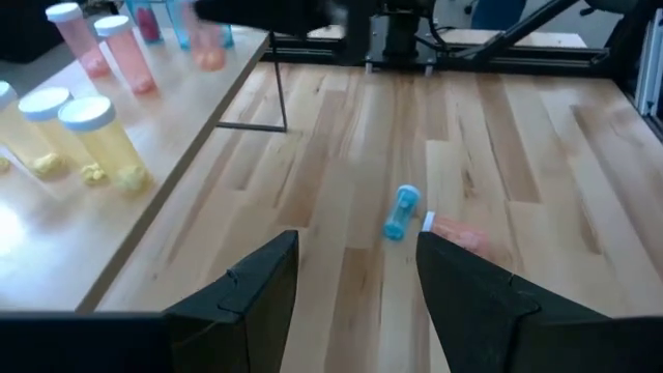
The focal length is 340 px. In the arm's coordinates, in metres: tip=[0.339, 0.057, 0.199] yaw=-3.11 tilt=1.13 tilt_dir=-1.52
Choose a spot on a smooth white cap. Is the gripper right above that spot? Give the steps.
Smooth white cap: at (111, 25)
Spot straight below the gripper: below the image
Gap right in the image ≈ -0.193 m
Gap up in the image ≈ 0.222 m
Image right, in the arm's axes = (cos(yaw), sin(yaw)) = (cos(-3.11), sin(-3.11)) = (-1.000, -0.032)
Image up, in the arm's axes = (-sin(yaw), cos(yaw)) = (0.032, -1.000)
Move = gap right · image right + gap up · image up = -0.193 · (-1.000, -0.032) + 0.222 · (0.032, -1.000) = (0.200, -0.216) m
Target = tip + move = (0.339, 0.057) + (0.200, -0.216) = (0.539, -0.159) m
Length of the move = √(0.200² + (-0.216)²) = 0.294 m
Lined up (within 0.02 m)? 0.294 ≥ 0.02, so no
